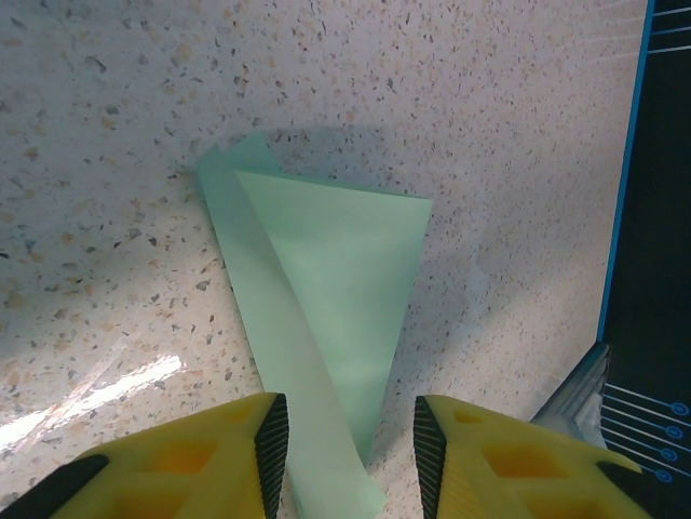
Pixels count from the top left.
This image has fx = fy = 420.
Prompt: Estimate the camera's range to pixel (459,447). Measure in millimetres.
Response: 65 millimetres.

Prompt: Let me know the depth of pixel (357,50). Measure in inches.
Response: 6.2 inches.

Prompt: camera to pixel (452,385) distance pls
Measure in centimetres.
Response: 26.6 centimetres.

